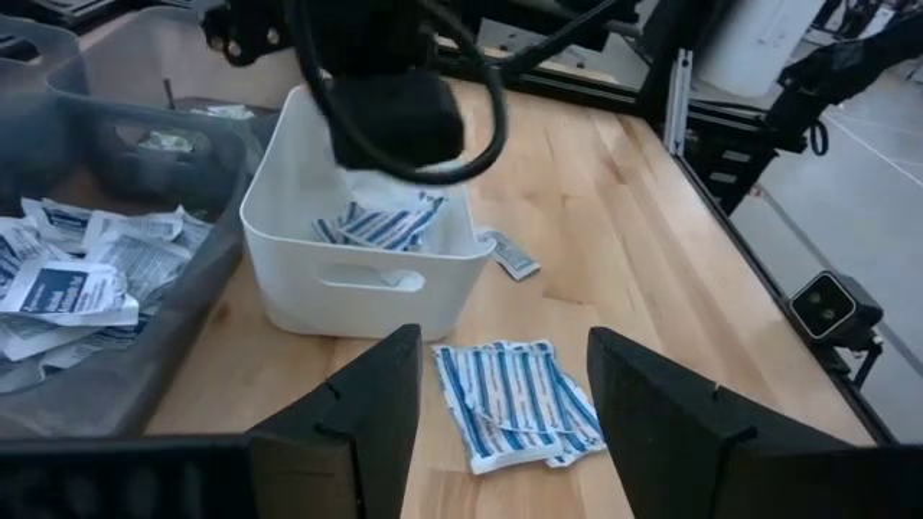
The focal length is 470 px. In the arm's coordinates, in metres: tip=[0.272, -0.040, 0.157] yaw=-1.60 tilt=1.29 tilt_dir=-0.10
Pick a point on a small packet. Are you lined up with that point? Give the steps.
Small packet: pixel (511, 257)
Where the gripper would land, going straight down: below the image
Gap right in the image ~ 0.059 m
Gap up in the image ~ 0.236 m
Image right, in the arm's axes = (cos(yaw), sin(yaw)) = (cos(-1.60), sin(-1.60)) = (-0.029, -1.000)
Image up, in the arm's axes = (-sin(yaw), cos(yaw)) = (1.000, -0.029)
Move = gap right * image right + gap up * image up = 0.059 * (-0.029, -1.000) + 0.236 * (1.000, -0.029) = (0.234, -0.066) m
New position = tip + move = (0.272, -0.040) + (0.234, -0.066) = (0.506, -0.106) m
Length of the move = sqrt(0.234**2 + (-0.066)**2) = 0.243 m
Lined up (within 0.02 m)? 0.243 >= 0.02, so no
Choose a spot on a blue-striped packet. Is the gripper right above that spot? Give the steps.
Blue-striped packet: pixel (501, 447)
Where the gripper would land, going straight down: below the image
Gap right in the image ~ 0.043 m
Gap up in the image ~ 0.069 m
Image right, in the arm's axes = (cos(yaw), sin(yaw)) = (cos(-1.60), sin(-1.60)) = (-0.029, -1.000)
Image up, in the arm's axes = (-sin(yaw), cos(yaw)) = (1.000, -0.029)
Move = gap right * image right + gap up * image up = 0.043 * (-0.029, -1.000) + 0.069 * (1.000, -0.029) = (0.068, -0.045) m
New position = tip + move = (0.272, -0.040) + (0.068, -0.045) = (0.340, -0.085) m
Length of the move = sqrt(0.068**2 + (-0.045)**2) = 0.082 m
Lined up (within 0.02 m)? 0.082 >= 0.02, so no
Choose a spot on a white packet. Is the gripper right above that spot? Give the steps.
White packet: pixel (65, 293)
Where the gripper would land, going straight down: below the image
Gap right in the image ~ -0.184 m
Gap up in the image ~ 0.095 m
Image right, in the arm's axes = (cos(yaw), sin(yaw)) = (cos(-1.60), sin(-1.60)) = (-0.029, -1.000)
Image up, in the arm's axes = (-sin(yaw), cos(yaw)) = (1.000, -0.029)
Move = gap right * image right + gap up * image up = -0.184 * (-0.029, -1.000) + 0.095 * (1.000, -0.029) = (0.100, 0.181) m
New position = tip + move = (0.272, -0.040) + (0.100, 0.181) = (0.372, 0.141) m
Length of the move = sqrt(0.100**2 + 0.181**2) = 0.207 m
Lined up (within 0.02 m)? 0.207 >= 0.02, so no
